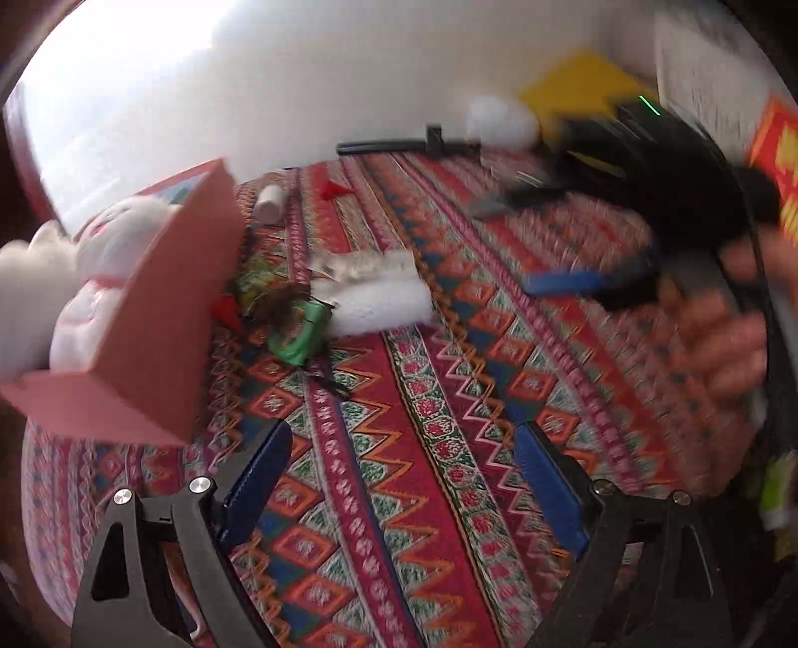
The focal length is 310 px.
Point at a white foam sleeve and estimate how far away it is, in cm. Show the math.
Location: (379, 304)
Opposite edges: (335, 308), (432, 304)
Size in pixels = √((432 - 335)² + (308 - 304)²) = 97 px
True size ≈ 7.6 cm
Distance = focal length · true size / size in pixels = 310 · 7.6 / 97 = 24.3 cm
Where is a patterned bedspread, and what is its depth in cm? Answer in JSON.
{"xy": [399, 499], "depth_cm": 16.1}
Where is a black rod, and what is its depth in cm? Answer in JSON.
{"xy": [389, 146], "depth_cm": 53.4}
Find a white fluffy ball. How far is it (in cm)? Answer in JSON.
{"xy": [501, 125], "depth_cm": 56.1}
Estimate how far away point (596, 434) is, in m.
0.17
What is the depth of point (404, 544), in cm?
14.3
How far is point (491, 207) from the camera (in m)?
0.22
